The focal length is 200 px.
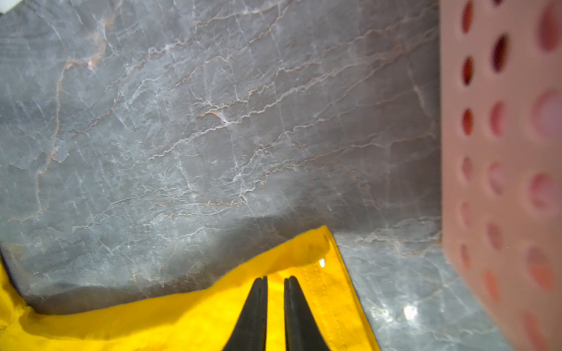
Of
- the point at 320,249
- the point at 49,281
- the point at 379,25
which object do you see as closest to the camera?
the point at 379,25

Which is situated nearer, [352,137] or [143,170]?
[352,137]

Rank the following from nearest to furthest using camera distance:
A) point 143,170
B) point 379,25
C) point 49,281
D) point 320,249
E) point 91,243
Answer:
1. point 379,25
2. point 320,249
3. point 143,170
4. point 91,243
5. point 49,281

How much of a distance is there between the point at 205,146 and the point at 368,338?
144 millimetres

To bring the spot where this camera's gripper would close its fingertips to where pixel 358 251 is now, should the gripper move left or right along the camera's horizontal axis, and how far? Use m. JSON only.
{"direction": "right", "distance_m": 0.044}

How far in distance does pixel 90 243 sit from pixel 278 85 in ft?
0.717

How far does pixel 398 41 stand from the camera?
0.086 meters

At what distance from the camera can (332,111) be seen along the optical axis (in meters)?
0.099

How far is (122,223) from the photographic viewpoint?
0.165m

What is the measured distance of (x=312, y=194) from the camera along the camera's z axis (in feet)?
0.359

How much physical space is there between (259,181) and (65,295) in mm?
273

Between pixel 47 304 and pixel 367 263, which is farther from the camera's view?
pixel 47 304

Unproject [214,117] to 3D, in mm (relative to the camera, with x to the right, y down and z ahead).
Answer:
(-37, -33, 120)

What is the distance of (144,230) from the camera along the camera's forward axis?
15.8cm

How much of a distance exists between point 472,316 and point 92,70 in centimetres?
27.3

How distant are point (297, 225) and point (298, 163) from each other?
0.034m

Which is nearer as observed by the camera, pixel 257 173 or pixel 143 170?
pixel 257 173

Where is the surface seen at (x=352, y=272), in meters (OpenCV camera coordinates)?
(0.043, 0.051, 0.110)

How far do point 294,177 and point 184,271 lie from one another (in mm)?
113

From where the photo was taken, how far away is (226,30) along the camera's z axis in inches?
4.29

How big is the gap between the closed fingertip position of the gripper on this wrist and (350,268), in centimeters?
4.4

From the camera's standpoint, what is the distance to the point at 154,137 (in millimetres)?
138

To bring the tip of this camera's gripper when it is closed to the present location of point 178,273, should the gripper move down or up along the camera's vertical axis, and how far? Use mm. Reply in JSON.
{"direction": "down", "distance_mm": 21}

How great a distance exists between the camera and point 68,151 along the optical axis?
0.561 feet

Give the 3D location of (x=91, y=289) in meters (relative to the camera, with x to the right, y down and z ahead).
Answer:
(-0.186, 0.108, 0.198)

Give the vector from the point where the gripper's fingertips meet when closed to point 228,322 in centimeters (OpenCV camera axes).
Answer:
(-3.5, 5.2, 5.1)

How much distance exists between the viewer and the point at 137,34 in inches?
5.02
